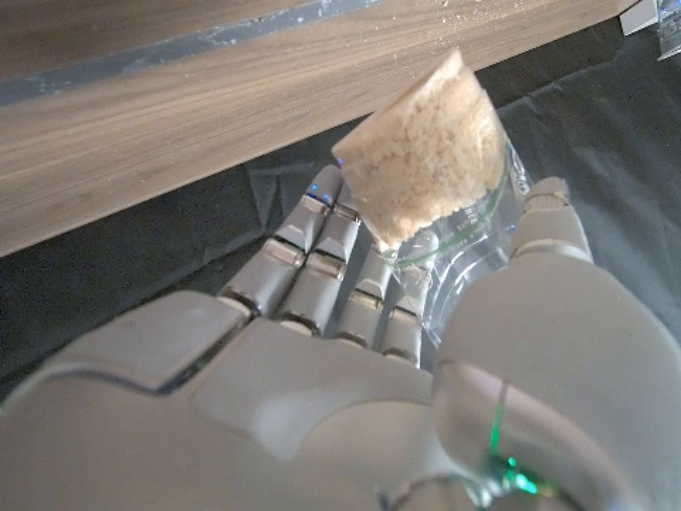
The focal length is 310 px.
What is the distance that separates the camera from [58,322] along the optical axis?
1.473ft

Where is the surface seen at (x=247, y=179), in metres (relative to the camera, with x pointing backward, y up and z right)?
(-0.489, 0.101, -0.130)

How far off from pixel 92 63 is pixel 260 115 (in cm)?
16.6

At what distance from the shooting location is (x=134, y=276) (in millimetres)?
464

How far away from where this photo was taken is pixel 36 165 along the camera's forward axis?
26.3 centimetres

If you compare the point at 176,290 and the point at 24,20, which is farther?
the point at 176,290

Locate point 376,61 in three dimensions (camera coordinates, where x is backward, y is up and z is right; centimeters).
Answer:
(-33.6, 18.8, 4.1)

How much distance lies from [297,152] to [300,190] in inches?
2.09

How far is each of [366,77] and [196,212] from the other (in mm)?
286

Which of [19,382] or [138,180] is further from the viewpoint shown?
[19,382]

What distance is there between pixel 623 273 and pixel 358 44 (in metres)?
0.755

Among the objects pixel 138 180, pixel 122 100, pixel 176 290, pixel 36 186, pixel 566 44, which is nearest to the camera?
pixel 122 100

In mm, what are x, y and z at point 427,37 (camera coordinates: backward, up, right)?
(-334, 215, 95)

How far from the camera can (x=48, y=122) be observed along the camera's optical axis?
223 mm

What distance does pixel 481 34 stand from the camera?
0.392 m

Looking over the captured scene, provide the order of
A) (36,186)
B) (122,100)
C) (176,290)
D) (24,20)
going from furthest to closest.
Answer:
(176,290)
(36,186)
(122,100)
(24,20)

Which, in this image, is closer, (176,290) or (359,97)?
(359,97)

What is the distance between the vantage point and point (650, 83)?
2.167 feet

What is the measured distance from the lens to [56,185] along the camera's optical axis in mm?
301

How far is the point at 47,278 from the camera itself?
446 millimetres

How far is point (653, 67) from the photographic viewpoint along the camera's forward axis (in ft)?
2.177

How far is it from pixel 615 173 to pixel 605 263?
189 millimetres

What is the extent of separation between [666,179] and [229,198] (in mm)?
974
